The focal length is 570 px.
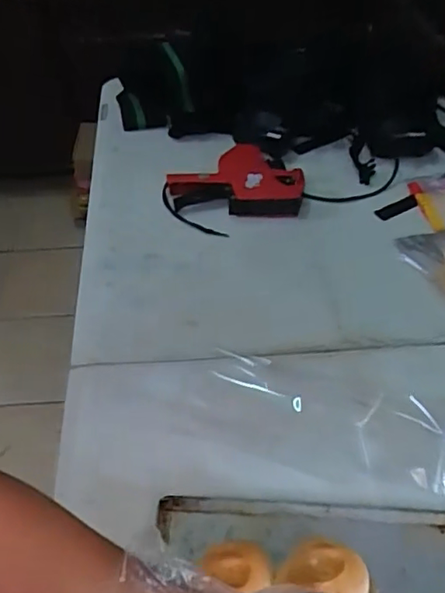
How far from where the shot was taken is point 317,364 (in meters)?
0.686

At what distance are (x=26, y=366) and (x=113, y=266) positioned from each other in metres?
0.898

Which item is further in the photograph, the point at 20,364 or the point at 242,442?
the point at 20,364

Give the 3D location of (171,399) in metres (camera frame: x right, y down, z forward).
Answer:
(-0.058, 0.116, 0.652)

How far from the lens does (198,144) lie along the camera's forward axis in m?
1.010

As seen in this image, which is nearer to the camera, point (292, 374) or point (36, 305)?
point (292, 374)

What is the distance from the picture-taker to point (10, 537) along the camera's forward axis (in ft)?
1.078

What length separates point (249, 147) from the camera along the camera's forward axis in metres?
0.935

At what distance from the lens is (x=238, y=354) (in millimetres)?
706

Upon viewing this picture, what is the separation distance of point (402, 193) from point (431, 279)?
0.643 ft

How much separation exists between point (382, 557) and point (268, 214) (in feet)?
1.661

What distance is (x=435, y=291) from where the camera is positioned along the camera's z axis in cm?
77.1

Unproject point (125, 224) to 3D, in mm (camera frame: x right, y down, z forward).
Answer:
(-152, -113, 888)

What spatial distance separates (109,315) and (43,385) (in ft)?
2.839

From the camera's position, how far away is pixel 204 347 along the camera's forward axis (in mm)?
709

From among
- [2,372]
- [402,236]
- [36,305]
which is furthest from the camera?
[36,305]

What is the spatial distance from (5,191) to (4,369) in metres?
0.840

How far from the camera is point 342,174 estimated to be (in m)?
0.955

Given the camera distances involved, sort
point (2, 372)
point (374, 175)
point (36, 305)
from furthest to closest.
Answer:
1. point (36, 305)
2. point (2, 372)
3. point (374, 175)

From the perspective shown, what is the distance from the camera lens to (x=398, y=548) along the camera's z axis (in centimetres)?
56.5

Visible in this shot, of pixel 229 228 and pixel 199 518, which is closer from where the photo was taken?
pixel 199 518

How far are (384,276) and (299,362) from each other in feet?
0.662

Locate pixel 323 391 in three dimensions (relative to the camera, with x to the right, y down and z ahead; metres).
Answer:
(0.113, 0.106, 0.653)
